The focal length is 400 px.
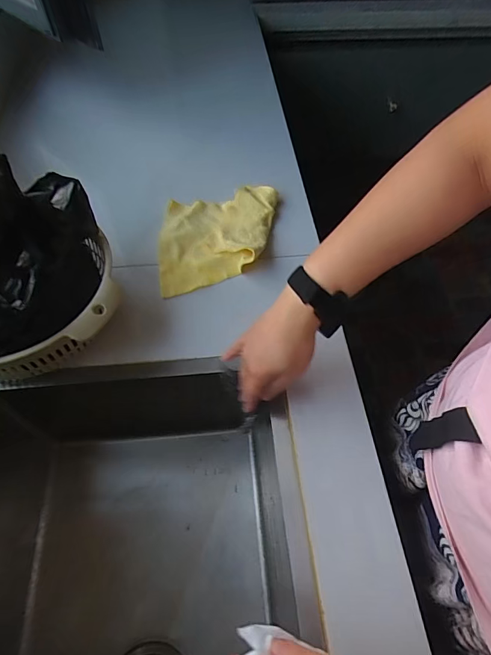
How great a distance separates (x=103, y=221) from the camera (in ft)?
3.823

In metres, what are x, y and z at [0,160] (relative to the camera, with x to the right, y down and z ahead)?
(-0.290, -0.197, 0.469)

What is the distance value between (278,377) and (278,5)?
1.272 meters

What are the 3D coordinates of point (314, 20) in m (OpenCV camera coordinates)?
(0.214, -0.947, 1.225)

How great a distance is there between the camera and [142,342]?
22.27 inches

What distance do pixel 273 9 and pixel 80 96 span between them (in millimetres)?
695

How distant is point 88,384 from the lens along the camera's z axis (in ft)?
1.706

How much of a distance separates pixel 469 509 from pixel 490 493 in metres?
0.026

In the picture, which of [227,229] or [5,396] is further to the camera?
[227,229]

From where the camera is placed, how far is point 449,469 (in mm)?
346

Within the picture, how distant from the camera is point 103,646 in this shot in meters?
0.586

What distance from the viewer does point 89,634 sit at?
59.5 centimetres

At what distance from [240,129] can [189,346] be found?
2.277ft

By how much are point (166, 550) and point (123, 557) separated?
0.231 feet

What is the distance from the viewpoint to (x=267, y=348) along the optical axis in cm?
43.3

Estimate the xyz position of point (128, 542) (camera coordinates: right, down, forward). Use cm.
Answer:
(-18.9, 34.8, 64.3)

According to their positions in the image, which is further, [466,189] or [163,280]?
[163,280]

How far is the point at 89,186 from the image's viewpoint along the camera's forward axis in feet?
3.523

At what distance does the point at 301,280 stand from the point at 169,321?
0.805 feet

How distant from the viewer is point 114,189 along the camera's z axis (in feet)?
3.585

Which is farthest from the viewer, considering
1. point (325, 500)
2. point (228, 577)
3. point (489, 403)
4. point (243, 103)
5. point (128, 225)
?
point (128, 225)

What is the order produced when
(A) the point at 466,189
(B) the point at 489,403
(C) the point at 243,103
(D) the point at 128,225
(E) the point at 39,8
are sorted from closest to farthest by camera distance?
1. (B) the point at 489,403
2. (A) the point at 466,189
3. (E) the point at 39,8
4. (C) the point at 243,103
5. (D) the point at 128,225

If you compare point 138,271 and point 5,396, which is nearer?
point 5,396
